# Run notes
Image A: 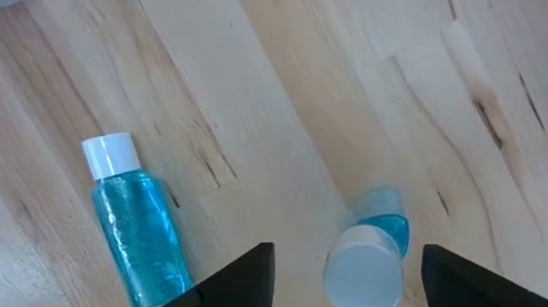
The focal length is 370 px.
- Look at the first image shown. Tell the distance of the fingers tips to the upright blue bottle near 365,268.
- 0.4 inches
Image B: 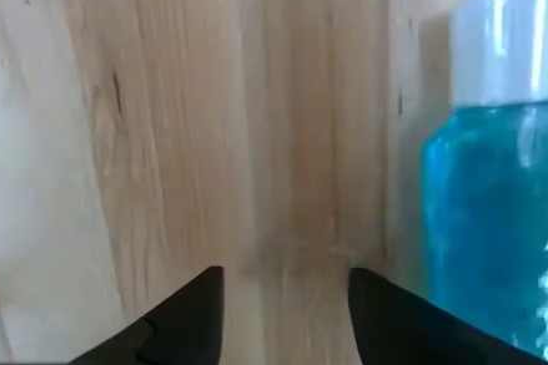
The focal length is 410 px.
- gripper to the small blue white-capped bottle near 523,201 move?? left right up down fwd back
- right 1.9 inches, up 1.1 inches, back 0.6 inches
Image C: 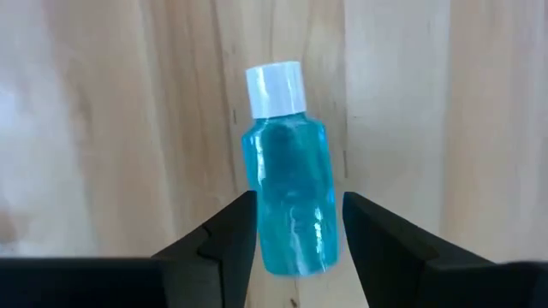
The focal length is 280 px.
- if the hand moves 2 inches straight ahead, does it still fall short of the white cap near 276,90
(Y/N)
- N
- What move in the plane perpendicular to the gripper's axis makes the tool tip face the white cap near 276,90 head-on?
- left 0.4 inches, up 1.6 inches
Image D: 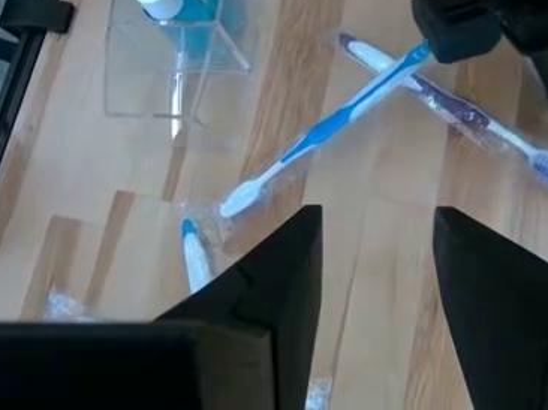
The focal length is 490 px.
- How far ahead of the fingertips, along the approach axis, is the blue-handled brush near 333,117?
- 8.3 inches
